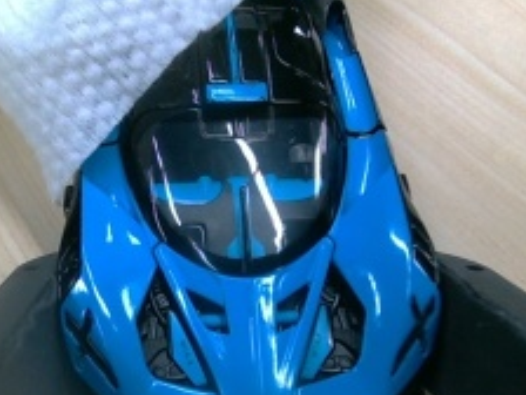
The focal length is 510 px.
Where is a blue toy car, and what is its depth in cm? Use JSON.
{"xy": [247, 269], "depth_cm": 7.8}
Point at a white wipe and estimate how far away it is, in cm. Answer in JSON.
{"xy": [64, 38], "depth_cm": 9.6}
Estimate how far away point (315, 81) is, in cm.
8.8
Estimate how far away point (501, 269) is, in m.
0.117
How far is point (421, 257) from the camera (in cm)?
8.0
